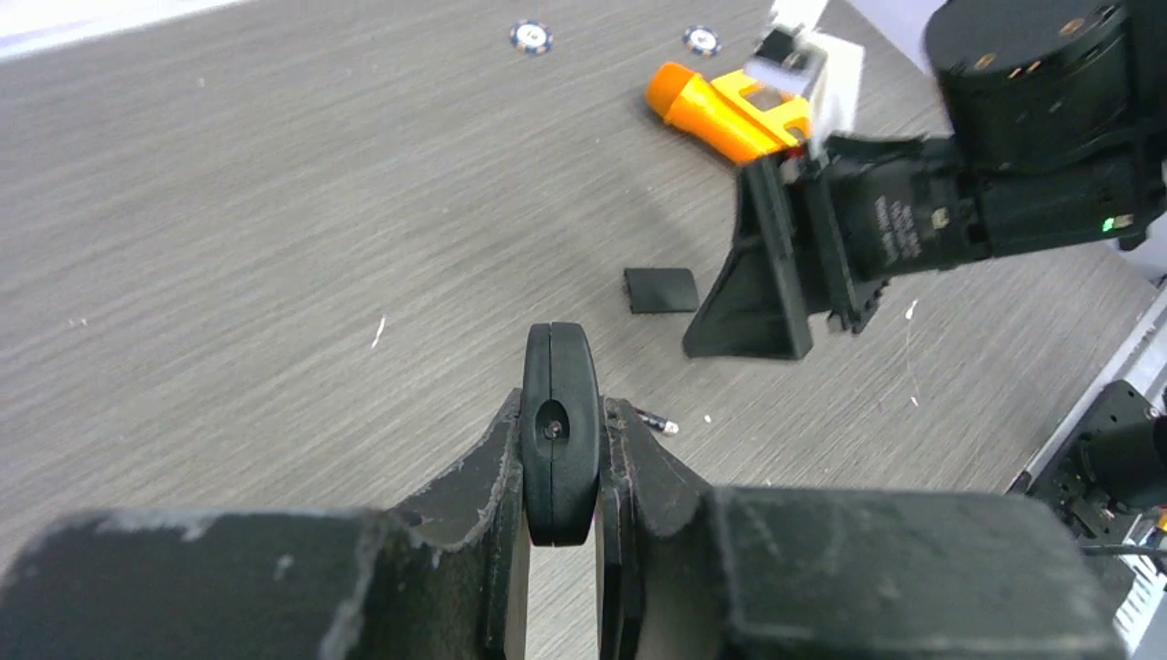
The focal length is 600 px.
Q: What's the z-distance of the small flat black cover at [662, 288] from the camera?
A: 470 mm.
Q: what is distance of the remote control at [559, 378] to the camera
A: 102 mm.
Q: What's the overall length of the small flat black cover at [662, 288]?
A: 58 mm.
